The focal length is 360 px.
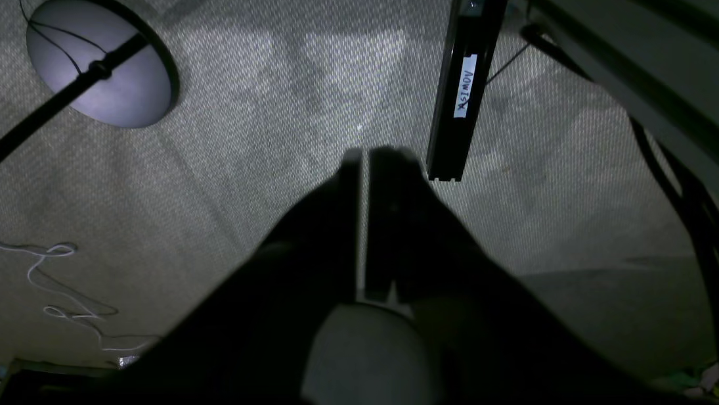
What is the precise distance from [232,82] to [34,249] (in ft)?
2.510

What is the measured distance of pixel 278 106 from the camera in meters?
0.630

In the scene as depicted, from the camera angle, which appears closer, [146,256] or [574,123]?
[574,123]

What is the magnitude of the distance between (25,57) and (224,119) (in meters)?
0.323

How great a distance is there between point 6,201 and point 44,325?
0.586m

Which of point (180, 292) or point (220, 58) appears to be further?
point (180, 292)

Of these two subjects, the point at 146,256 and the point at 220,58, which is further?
the point at 146,256

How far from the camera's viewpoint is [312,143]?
67.4 centimetres

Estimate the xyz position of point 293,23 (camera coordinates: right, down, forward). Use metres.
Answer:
(-0.098, -0.267, 0.535)

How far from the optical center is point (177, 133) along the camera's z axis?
26.82 inches

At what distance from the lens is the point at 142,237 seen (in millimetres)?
879

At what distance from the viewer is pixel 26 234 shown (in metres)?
0.901

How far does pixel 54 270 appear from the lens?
99.6 centimetres

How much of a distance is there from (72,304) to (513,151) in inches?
50.34

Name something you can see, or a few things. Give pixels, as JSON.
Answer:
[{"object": "black labelled bar", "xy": [462, 84]}]

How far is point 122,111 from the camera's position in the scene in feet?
2.137

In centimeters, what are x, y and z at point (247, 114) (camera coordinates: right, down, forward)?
(-19.7, -15.6, 64.5)

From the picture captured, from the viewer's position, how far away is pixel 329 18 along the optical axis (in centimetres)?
52.4
